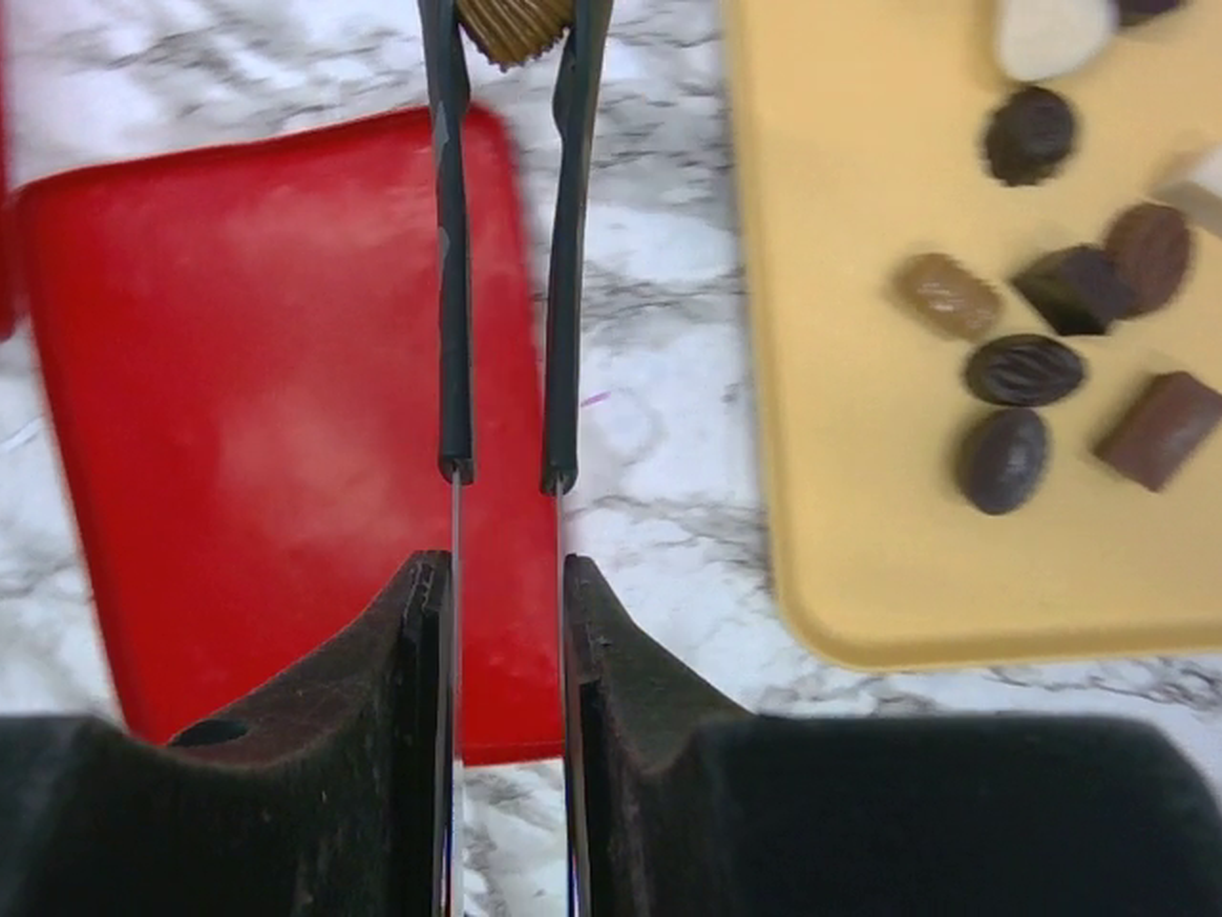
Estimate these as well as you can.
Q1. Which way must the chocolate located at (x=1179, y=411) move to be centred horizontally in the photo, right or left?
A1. left

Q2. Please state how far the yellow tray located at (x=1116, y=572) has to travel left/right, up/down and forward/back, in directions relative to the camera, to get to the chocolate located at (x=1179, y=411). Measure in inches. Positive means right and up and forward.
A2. 0.0, 2.2, -1.1

